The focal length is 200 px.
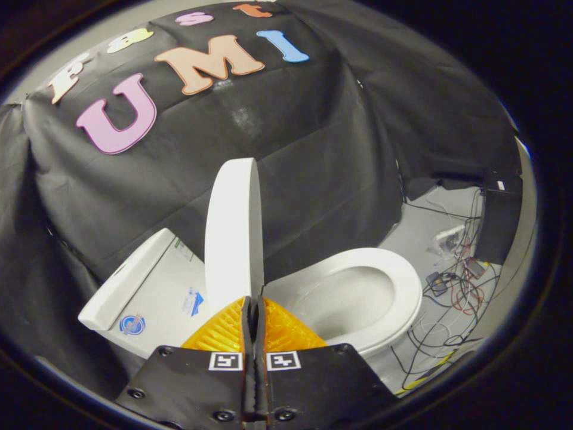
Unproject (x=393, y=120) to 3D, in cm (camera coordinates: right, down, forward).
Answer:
(62.9, -60.7, 85.7)

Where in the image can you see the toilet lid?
[232,230]

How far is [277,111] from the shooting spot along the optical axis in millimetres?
644

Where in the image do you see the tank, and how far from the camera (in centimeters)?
(151, 286), 26.4 centimeters

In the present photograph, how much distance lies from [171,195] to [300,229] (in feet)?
1.639

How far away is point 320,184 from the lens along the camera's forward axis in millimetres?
780

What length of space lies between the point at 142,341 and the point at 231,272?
0.814 feet

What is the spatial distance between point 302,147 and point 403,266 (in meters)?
0.591

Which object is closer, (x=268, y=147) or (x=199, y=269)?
(x=199, y=269)

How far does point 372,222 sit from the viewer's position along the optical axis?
90.6cm

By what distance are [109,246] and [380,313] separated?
0.839 m

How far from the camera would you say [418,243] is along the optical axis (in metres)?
0.786

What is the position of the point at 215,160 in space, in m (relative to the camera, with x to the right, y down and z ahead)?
(-0.229, -0.212, 0.597)

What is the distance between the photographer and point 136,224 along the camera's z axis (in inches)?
20.33

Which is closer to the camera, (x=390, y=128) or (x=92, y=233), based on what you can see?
(x=92, y=233)

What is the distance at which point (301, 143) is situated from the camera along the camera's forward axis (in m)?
0.715

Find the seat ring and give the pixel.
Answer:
(401, 280)

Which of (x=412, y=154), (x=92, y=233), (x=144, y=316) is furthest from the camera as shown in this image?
(x=412, y=154)

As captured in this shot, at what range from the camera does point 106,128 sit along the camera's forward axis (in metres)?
0.383

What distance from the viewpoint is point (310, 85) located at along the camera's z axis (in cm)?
66.5
